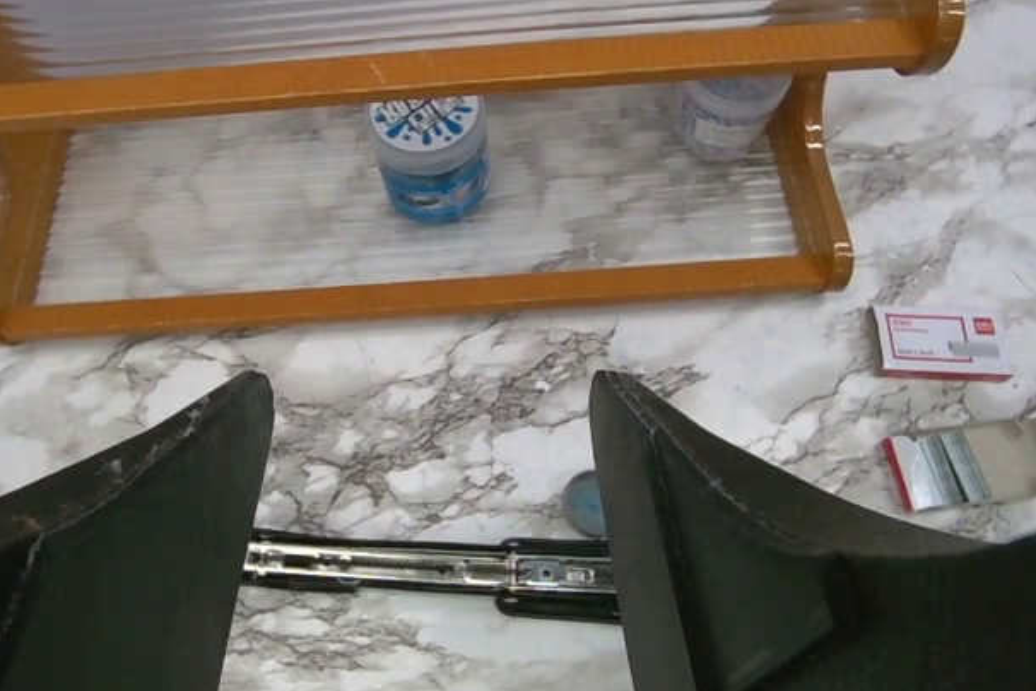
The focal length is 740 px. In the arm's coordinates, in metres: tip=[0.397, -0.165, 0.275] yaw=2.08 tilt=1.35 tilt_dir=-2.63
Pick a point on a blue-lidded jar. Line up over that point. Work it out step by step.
Blue-lidded jar: pixel (429, 135)
Where the gripper would land: (473, 558)
Offset right in the picture ≈ -0.018 m
Offset up in the picture ≈ 0.199 m
Picture right, in the arm's axes = (cos(yaw), sin(yaw)) = (cos(2.08), sin(2.08)) = (-0.487, 0.873)
Picture up, in the arm's axes = (-sin(yaw), cos(yaw)) = (-0.873, -0.487)
Move = offset right × picture right + offset up × picture up = -0.018 × (-0.487, 0.873) + 0.199 × (-0.873, -0.487) = (-0.165, -0.113) m
Target = tip + move = (0.397, -0.165) + (-0.165, -0.113) = (0.232, -0.278) m
Distance to move = √((-0.165)² + (-0.113)²) = 0.200 m
Lined up before the move (within 0.02 m)? 0.200 ≥ 0.02, so no
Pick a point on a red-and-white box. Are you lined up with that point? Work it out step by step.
Red-and-white box: pixel (944, 344)
Where the gripper would land: (473, 558)
Offset right in the picture ≈ 0.259 m
Offset up in the picture ≈ 0.107 m
Picture right, in the arm's axes = (cos(yaw), sin(yaw)) = (cos(2.08), sin(2.08)) = (-0.487, 0.873)
Picture up, in the arm's axes = (-sin(yaw), cos(yaw)) = (-0.873, -0.487)
Move = offset right × picture right + offset up × picture up = 0.259 × (-0.487, 0.873) + 0.107 × (-0.873, -0.487) = (-0.220, 0.174) m
Target = tip + move = (0.397, -0.165) + (-0.220, 0.174) = (0.177, 0.009) m
Distance to move = √((-0.220)² + 0.174²) = 0.280 m
Lined up (within 0.02 m)? 0.280 ≥ 0.02, so no
